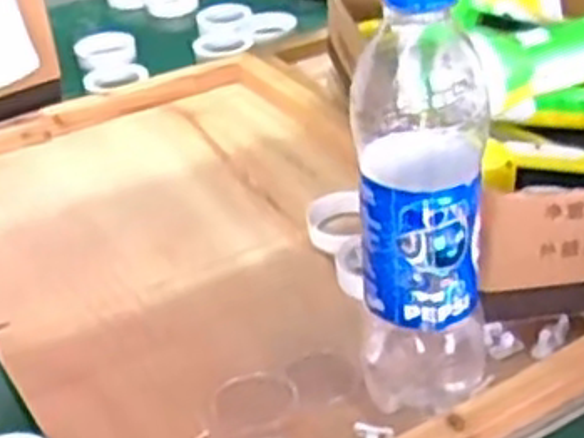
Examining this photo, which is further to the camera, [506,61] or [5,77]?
[5,77]

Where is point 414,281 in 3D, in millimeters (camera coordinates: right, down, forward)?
(56, 29, 470)

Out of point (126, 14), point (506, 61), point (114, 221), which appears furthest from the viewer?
point (126, 14)

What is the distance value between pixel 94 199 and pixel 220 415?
0.254m

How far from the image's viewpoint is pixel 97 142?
81.6 centimetres

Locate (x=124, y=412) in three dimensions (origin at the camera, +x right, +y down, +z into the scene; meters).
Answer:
(-0.088, 0.102, 0.549)

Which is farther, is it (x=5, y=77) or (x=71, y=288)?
(x=5, y=77)

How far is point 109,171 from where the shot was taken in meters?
0.775

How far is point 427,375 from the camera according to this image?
1.772ft

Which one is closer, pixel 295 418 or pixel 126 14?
pixel 295 418

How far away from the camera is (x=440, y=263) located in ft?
1.522

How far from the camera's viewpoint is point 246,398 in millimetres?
546

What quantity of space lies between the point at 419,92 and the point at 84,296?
0.289 meters

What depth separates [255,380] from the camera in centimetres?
55.7

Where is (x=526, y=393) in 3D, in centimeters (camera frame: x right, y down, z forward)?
(11.9, 8.9, 51.5)

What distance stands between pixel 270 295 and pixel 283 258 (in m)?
0.038

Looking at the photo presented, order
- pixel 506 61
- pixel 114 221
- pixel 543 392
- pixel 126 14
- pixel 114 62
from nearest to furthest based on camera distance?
pixel 543 392 < pixel 506 61 < pixel 114 221 < pixel 114 62 < pixel 126 14

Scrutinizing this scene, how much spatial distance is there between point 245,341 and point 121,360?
0.070 metres

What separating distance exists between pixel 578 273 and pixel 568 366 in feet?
0.165

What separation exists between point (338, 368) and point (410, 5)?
0.739ft

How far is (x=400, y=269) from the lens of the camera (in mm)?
469

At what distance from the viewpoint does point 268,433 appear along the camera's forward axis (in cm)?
51.6

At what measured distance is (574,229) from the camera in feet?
1.665
